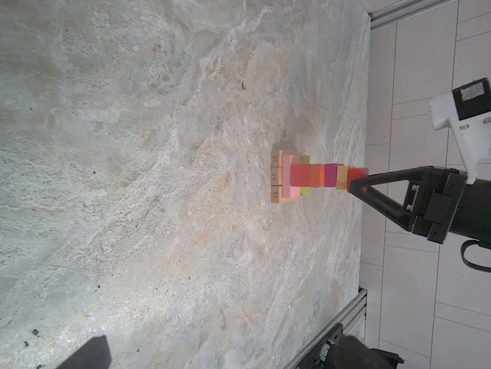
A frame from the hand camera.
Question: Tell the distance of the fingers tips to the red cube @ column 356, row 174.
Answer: 13.2 inches

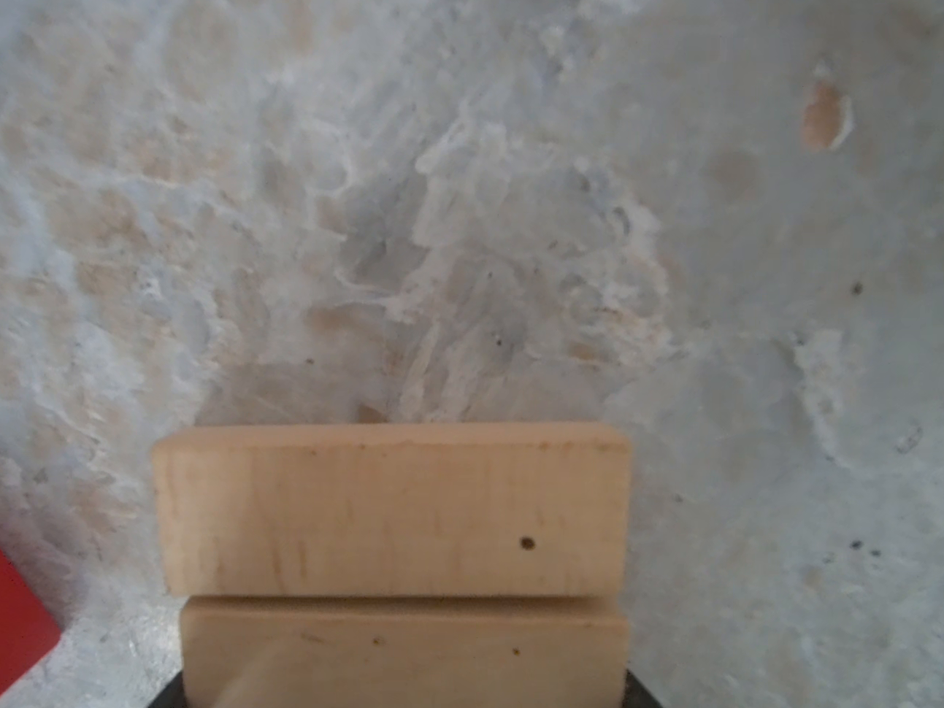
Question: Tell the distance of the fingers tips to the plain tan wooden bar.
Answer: 0.7 inches

